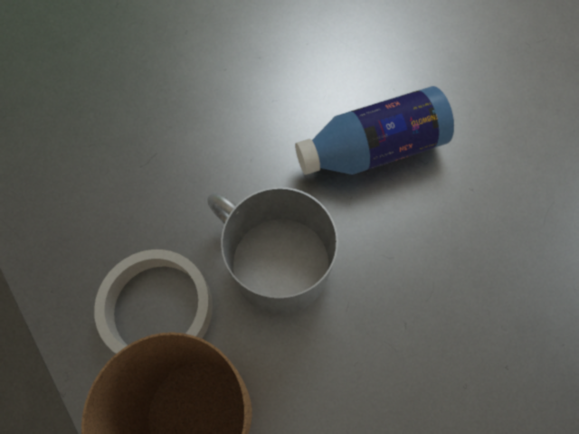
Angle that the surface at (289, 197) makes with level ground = 89°
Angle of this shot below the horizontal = 68°
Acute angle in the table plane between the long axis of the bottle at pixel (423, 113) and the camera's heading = 71°
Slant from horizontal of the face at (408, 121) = 21°
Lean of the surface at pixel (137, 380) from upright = 3°
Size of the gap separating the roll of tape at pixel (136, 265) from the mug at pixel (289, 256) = 0.022 metres
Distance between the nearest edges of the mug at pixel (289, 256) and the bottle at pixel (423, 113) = 0.038 metres
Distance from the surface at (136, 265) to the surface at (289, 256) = 0.130 metres
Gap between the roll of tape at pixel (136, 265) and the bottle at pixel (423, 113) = 0.126 metres
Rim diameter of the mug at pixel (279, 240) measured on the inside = 0.085 metres
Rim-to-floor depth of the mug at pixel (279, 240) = 0.063 metres
